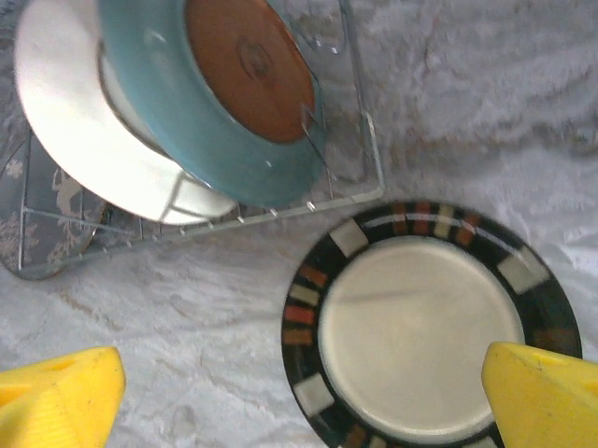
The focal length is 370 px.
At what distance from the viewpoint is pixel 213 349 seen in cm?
37.3

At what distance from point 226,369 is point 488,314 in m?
0.25

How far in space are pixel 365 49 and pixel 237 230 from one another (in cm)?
23.3

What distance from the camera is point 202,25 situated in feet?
0.79

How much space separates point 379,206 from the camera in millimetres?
318

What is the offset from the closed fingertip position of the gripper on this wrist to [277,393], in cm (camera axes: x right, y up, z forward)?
(-2.3, -12.4, 24.9)

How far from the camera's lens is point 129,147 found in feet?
0.83

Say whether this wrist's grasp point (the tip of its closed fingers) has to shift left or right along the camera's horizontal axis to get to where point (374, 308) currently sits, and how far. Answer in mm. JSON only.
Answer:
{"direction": "right", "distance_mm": 63}

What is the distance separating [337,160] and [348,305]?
14.3cm

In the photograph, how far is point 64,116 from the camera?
237 millimetres

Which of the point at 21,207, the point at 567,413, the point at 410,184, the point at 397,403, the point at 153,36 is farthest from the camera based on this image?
the point at 21,207

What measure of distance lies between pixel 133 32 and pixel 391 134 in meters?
0.23

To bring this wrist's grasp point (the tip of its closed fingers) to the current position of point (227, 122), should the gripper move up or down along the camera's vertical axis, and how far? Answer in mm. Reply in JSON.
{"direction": "up", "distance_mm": 101}

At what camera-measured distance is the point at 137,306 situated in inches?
16.38

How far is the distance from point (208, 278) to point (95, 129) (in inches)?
7.70

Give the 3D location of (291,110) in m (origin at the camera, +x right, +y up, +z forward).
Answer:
(-0.007, 0.090, 0.288)

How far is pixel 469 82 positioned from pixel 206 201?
0.862ft

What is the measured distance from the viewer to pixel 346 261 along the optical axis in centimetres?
32.8

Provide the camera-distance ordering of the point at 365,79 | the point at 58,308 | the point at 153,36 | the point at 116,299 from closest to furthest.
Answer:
the point at 153,36, the point at 365,79, the point at 116,299, the point at 58,308

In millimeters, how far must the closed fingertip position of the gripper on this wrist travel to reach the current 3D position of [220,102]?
188

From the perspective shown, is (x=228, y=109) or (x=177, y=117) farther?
(x=228, y=109)

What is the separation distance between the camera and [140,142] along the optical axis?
10.16 inches

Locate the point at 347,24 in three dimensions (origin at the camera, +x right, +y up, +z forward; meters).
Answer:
(0.050, 0.215, 0.390)

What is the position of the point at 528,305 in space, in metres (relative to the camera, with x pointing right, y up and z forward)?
(0.171, -0.061, 0.271)

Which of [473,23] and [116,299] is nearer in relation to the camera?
[473,23]

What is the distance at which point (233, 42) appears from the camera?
0.852ft

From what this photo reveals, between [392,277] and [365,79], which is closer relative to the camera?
[392,277]
